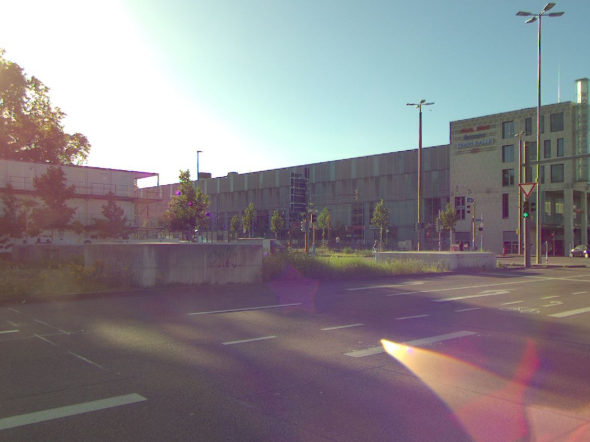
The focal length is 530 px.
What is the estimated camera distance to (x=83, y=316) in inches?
343

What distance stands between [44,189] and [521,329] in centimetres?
2473

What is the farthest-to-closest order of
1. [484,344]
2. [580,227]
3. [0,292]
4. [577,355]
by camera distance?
1. [580,227]
2. [0,292]
3. [484,344]
4. [577,355]

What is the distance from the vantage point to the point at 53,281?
1301 cm

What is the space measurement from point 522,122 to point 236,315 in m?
83.4

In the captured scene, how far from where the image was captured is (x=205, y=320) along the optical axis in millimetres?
8793

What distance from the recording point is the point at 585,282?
1802 centimetres

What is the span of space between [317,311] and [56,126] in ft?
173

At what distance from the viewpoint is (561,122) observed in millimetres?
79920

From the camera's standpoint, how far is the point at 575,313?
11071 mm

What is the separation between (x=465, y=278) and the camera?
18.6 meters

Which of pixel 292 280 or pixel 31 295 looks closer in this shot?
pixel 31 295

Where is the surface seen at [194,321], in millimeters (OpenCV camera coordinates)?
(-1665, 1608, 8667)

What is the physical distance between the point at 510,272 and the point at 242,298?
44.8 ft

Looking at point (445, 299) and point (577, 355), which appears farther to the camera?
point (445, 299)

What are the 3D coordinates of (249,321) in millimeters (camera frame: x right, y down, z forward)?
(-772, 1624, 8844)

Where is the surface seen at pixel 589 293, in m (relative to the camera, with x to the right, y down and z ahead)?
(7.65, 1.83, 14.82)

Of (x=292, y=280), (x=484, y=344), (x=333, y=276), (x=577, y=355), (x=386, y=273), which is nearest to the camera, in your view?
(x=577, y=355)

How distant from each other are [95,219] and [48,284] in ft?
117

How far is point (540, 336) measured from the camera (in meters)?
8.38

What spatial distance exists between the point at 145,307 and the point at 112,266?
4349 mm

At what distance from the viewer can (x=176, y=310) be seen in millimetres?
9797
